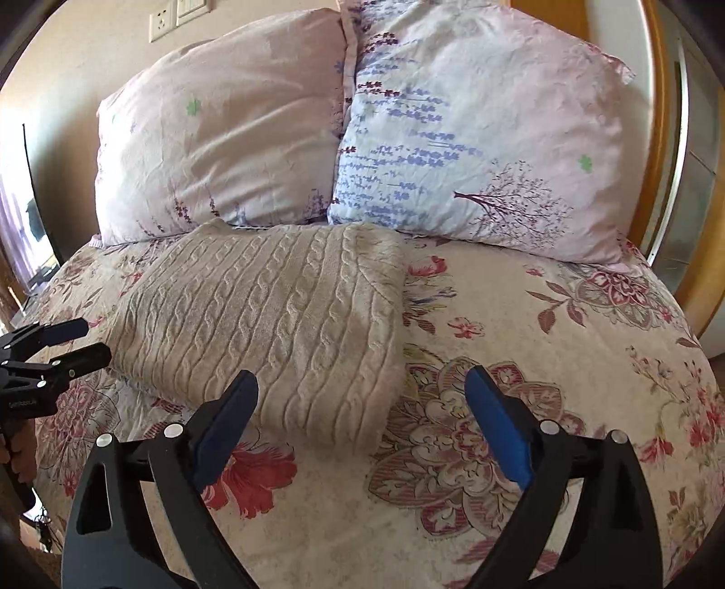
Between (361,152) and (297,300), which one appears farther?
(361,152)

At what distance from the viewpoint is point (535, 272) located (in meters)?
0.276

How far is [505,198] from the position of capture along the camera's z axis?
10.23 inches

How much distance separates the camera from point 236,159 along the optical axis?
0.303 m

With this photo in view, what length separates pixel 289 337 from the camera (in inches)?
6.30

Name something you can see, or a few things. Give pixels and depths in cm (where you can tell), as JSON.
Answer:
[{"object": "bedspread", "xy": [566, 340], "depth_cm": 19.3}, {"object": "wall socket", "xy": [162, 20]}, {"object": "sweater", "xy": [271, 308], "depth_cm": 17.3}]

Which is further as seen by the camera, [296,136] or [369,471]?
[296,136]

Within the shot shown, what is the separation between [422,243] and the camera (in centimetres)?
32.6

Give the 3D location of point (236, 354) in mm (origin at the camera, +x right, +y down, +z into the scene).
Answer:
(-75, 37, 153)

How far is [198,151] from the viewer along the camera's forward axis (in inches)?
11.23

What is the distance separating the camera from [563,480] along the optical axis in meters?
0.044

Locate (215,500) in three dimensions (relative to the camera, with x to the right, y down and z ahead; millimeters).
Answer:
(-83, 118, 110)

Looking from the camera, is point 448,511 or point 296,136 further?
point 296,136

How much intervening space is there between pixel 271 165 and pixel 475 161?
24.4 cm

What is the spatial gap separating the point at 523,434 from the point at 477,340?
14.6cm

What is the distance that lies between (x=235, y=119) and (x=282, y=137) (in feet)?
0.225

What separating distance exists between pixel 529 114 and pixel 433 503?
0.364 m

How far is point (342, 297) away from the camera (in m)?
0.182
